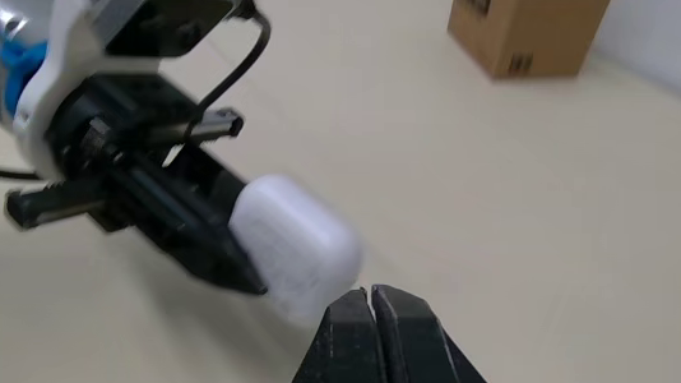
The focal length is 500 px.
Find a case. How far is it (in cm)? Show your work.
Position in the image: (293, 247)
Endpoints: (260, 276), (327, 207)
Size in the image = sqrt((327 - 260)^2 + (276 - 207)^2) = 96 px
True size ≈ 3.4 cm
Depth = focal length * true size / size in the image = 500 * 3.4 / 96 = 17.7 cm
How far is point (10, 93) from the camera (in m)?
0.215
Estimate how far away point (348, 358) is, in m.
0.069
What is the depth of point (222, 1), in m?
0.196
